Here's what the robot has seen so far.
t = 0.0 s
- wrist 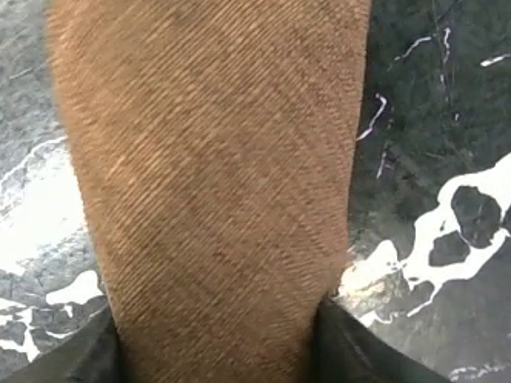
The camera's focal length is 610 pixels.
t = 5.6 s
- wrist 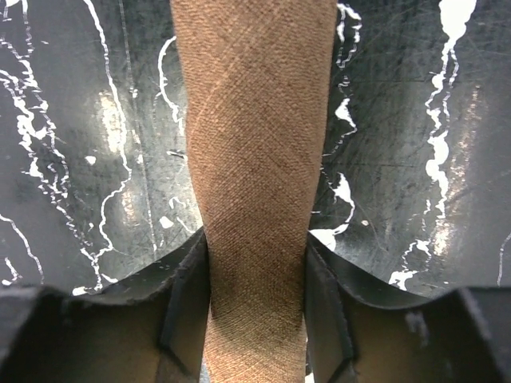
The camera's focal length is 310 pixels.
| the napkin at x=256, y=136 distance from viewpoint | 4 in |
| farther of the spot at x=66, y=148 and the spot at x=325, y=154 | the spot at x=66, y=148 |
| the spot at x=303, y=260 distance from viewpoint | 5 in |
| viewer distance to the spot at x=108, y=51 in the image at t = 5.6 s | 5 in |
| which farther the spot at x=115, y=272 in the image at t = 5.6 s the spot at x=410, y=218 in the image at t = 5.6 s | the spot at x=115, y=272 in the image at t = 5.6 s |
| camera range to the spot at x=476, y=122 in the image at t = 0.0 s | 6 in |
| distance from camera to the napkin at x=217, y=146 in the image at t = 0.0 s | 4 in |
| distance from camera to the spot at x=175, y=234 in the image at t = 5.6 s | 6 in |
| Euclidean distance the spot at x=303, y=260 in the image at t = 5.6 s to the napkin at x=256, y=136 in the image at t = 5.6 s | 2 in |
